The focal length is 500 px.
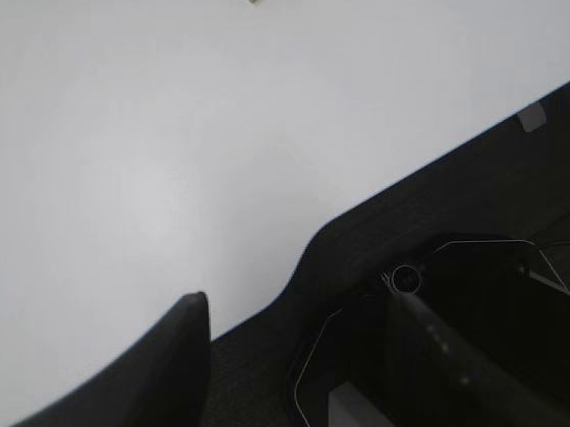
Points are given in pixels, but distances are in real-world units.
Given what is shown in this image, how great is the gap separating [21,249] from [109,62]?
12.3 cm

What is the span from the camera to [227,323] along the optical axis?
0.935 ft

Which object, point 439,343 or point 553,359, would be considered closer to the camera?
point 439,343

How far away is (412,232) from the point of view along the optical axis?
105.1cm

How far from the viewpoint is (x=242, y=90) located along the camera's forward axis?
31.1 cm

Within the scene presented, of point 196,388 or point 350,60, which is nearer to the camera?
point 196,388

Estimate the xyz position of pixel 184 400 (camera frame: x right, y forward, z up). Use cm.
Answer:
(-1.9, 9.9, -3.6)

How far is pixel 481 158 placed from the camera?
3.575 ft

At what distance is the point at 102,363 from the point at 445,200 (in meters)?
0.911

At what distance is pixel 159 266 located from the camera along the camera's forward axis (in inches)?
11.35

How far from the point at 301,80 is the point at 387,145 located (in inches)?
2.66

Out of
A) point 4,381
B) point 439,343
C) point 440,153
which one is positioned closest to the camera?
point 439,343

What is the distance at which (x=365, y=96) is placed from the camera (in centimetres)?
31.4

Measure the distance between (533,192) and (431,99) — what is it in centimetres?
88.8

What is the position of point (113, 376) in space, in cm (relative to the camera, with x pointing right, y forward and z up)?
(-2.8, 8.3, -2.6)

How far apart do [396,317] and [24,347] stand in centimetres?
24.1

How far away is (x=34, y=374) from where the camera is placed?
0.275 m

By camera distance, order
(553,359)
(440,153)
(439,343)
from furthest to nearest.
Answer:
(553,359)
(440,153)
(439,343)

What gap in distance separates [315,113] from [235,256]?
101 mm

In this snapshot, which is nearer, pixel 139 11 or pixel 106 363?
pixel 106 363

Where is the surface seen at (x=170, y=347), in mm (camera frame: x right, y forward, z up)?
(-21, 92, -24)

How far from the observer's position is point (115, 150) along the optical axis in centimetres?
29.9

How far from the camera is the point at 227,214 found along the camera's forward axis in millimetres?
296
